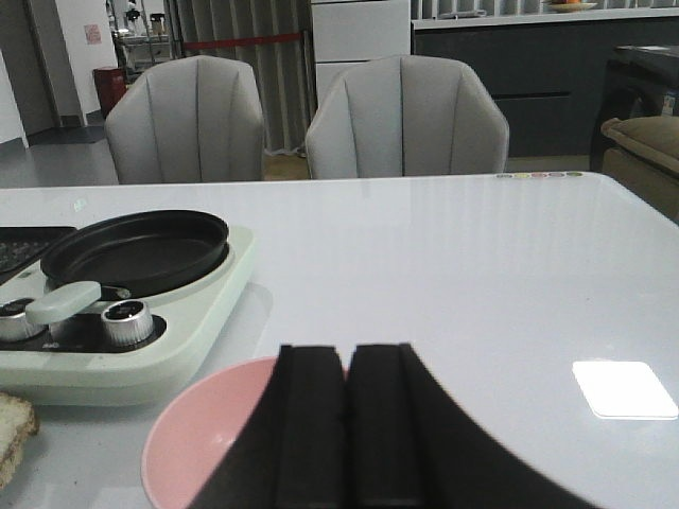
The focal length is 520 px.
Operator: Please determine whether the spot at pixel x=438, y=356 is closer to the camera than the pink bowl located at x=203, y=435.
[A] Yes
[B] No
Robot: B
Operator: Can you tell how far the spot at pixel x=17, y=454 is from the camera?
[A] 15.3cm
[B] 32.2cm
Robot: B
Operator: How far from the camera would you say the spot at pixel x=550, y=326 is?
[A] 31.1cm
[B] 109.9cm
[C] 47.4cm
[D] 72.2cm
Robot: C
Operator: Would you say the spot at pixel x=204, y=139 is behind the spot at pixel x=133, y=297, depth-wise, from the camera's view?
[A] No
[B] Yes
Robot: B
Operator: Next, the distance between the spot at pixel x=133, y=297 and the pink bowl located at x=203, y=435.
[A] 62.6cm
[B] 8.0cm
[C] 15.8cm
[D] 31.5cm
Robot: C
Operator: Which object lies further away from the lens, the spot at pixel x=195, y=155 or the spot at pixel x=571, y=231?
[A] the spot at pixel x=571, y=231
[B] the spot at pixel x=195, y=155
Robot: B
